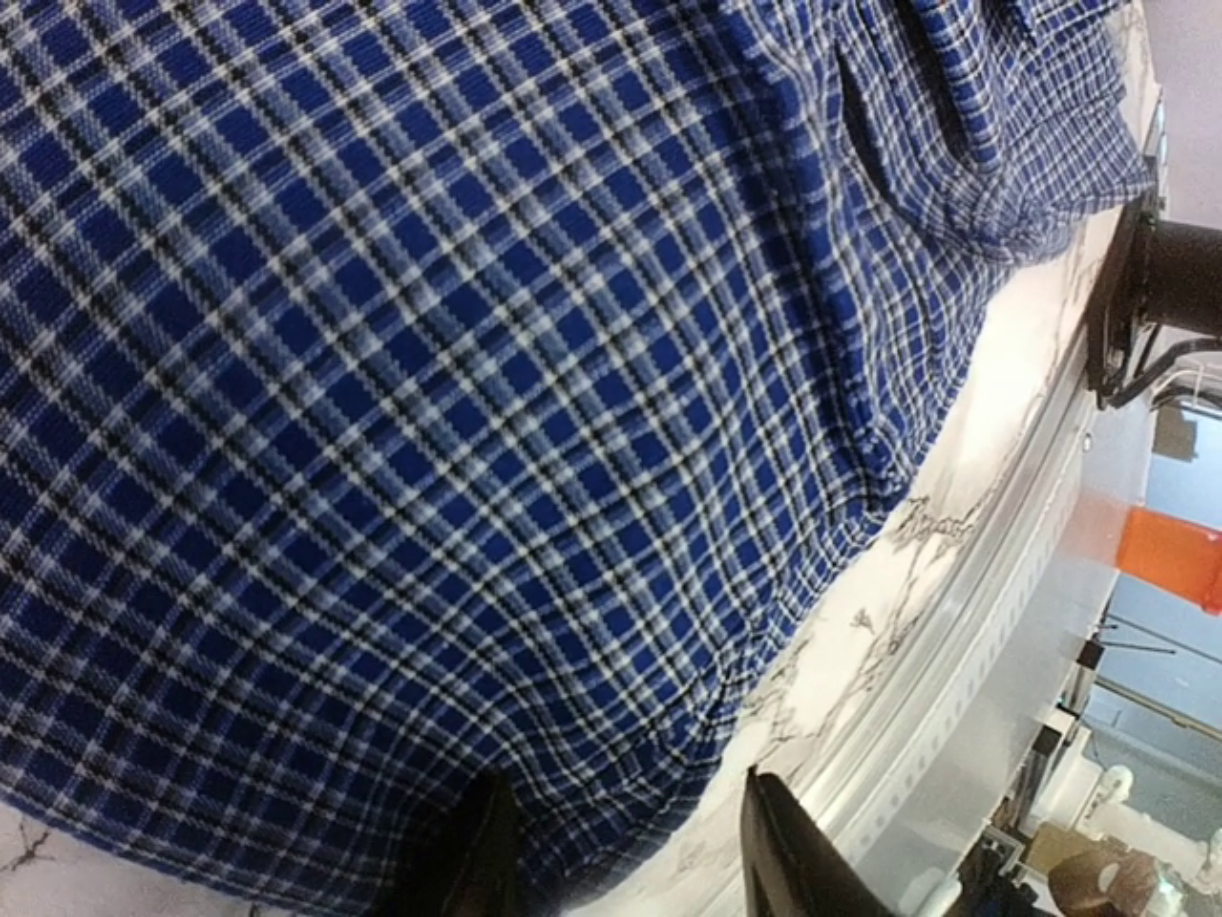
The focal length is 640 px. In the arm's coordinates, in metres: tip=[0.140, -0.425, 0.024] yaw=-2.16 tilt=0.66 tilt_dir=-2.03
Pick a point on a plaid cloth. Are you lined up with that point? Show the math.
Plaid cloth: at (478, 358)
Spot straight below the gripper: (605, 784)
Error right in the picture ≈ -0.014 m
Error up in the picture ≈ 0.070 m
Picture right, in the arm's axes = (cos(yaw), sin(yaw)) = (cos(-2.16), sin(-2.16)) = (-0.556, -0.831)
Picture up, in the arm's axes = (-sin(yaw), cos(yaw)) = (0.831, -0.556)
Move = error right × picture right + error up × picture up = -0.014 × (-0.556, -0.831) + 0.070 × (0.831, -0.556) = (0.066, -0.027) m
Goal = tip + move = (0.140, -0.425) + (0.066, -0.027) = (0.206, -0.452) m
Length of the move = √(0.066² + (-0.027)²) = 0.071 m
Lined up (within 0.02 m)? 0.071 ≥ 0.02, so no
